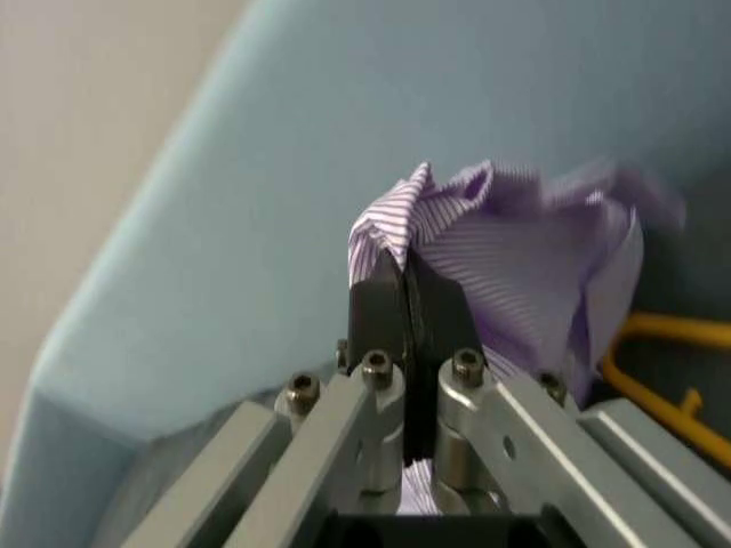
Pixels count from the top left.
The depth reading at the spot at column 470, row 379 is 9.3 cm.
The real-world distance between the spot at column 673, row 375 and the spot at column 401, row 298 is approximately 25.5 cm.
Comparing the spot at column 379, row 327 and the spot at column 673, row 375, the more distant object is the spot at column 673, row 375.
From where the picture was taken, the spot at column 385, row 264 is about 14.5 cm away.
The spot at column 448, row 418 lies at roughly 9.5 cm from the camera.
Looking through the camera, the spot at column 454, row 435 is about 9.4 cm away.
